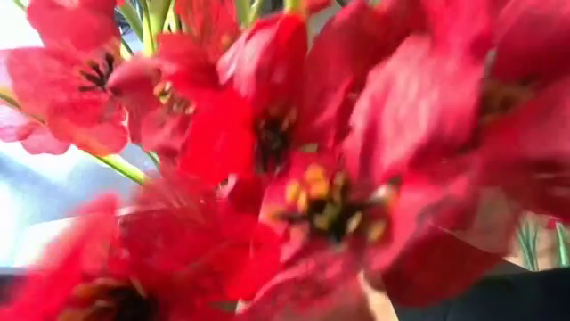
**Question:** Depth of the surface at <38, 228> from the viewer in centimeters? Answer in a sentence.
**Answer:** The distance between the camera and the surface at <38, 228> comes out to 36.2 cm.

**Question:** Find the distance between the surface at <30, 240> and the camera. I need it in centimeters. Answer in a sentence.
**Answer:** The camera is separated from the surface at <30, 240> by 35.1 cm.

**Question:** Checking: how far is the surface at <475, 301> from my camera right now in centimeters? Answer in a sentence.
**Answer:** The estimated depth of the surface at <475, 301> from the camera is 5.7 cm.

**Question:** distance between the surface at <475, 301> and the surface at <30, 240> in centimeters? Answer in a sentence.
**Answer:** As the crow flies, the surface at <475, 301> to the surface at <30, 240> is 46.4 cm.

